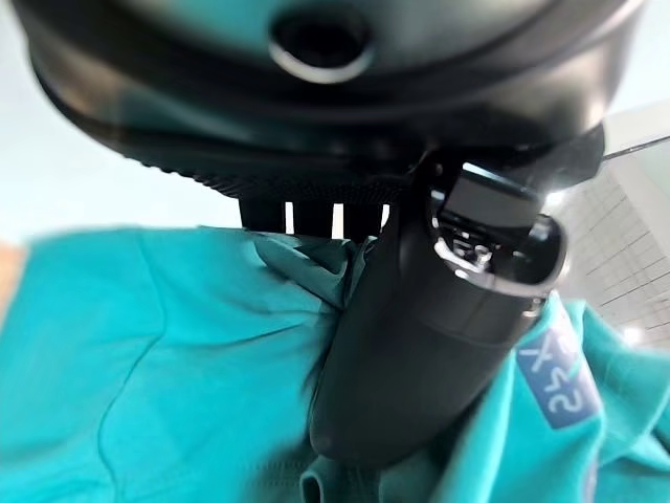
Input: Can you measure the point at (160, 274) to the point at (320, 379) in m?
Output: about 0.067 metres
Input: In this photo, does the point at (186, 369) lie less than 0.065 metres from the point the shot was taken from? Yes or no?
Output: no
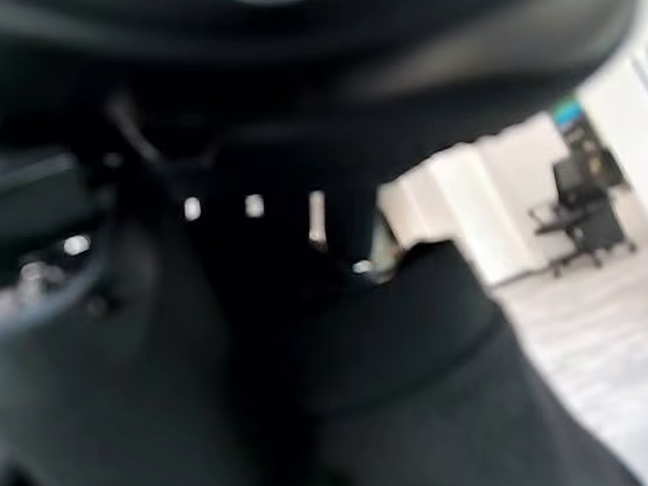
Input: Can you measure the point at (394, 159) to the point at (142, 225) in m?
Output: about 0.043 metres
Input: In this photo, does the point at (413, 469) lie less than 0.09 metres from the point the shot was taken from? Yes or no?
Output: yes
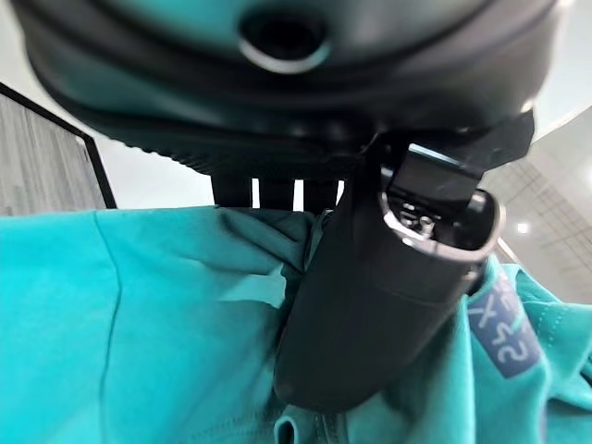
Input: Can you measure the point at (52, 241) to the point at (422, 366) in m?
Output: about 0.135 metres
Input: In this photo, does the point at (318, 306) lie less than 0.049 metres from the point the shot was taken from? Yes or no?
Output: no
